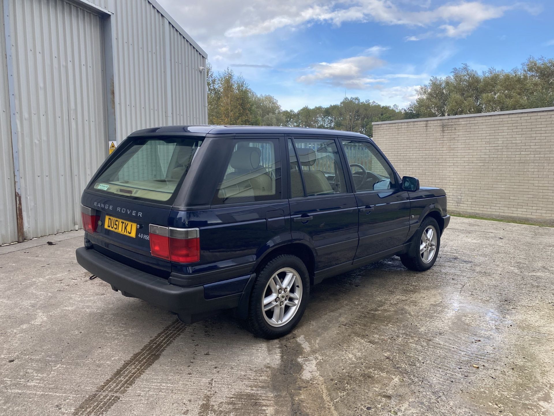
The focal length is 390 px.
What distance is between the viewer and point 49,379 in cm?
278

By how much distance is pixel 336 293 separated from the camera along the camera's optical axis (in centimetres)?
464

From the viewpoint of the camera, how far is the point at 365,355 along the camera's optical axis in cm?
322

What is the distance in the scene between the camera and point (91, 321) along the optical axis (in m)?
3.72

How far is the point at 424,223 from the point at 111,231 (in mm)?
3915

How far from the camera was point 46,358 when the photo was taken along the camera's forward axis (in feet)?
10.0

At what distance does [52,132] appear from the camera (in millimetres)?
6988

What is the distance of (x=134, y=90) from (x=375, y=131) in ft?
28.6

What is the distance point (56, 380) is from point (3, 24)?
19.1 ft

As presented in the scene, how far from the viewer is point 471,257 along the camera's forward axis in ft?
21.2

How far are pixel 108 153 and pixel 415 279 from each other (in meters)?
6.49

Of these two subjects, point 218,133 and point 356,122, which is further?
point 356,122

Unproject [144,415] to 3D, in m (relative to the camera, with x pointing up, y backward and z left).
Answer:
(-1.28, -2.43, 0.82)

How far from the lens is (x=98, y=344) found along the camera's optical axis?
10.8ft

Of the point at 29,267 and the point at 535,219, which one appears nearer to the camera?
the point at 29,267

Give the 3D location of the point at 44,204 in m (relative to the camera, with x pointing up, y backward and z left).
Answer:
(0.06, -6.89, 4.08)

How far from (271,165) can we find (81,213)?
1.90 metres

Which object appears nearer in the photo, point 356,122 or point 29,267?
point 29,267

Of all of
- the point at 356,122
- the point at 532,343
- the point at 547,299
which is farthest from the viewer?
the point at 356,122

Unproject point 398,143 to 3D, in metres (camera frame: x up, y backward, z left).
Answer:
(2.24, -13.67, -4.23)

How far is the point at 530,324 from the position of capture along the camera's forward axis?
3.89 m

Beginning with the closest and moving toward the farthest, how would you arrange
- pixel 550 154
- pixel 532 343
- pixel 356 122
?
pixel 532 343 → pixel 550 154 → pixel 356 122

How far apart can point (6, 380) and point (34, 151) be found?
5.00 metres
